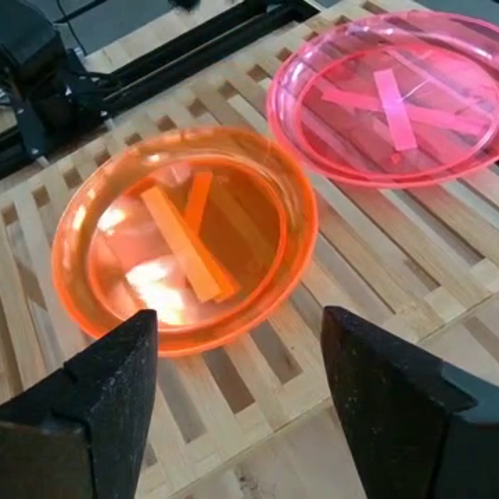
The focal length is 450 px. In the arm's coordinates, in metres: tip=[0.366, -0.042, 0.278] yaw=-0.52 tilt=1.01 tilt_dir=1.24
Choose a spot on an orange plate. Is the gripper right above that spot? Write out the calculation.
Orange plate: pixel (185, 237)
Where the gripper would land: (298, 440)
Gap right in the picture ≈ -0.053 m
Gap up in the picture ≈ 0.118 m
Picture right, in the arm's axes = (cos(yaw), sin(yaw)) = (cos(-0.52), sin(-0.52)) = (0.868, -0.497)
Picture up, in the arm's axes = (-sin(yaw), cos(yaw)) = (0.497, 0.868)
Move = gap right · picture right + gap up · picture up = -0.053 · (0.868, -0.497) + 0.118 · (0.497, 0.868) = (0.013, 0.129) m
Goal = tip + move = (0.366, -0.042) + (0.013, 0.129) = (0.379, 0.087) m
Distance to move = √(0.013² + 0.129²) = 0.130 m
Lined up (within 0.02 m)? 0.130 ≥ 0.02, so no
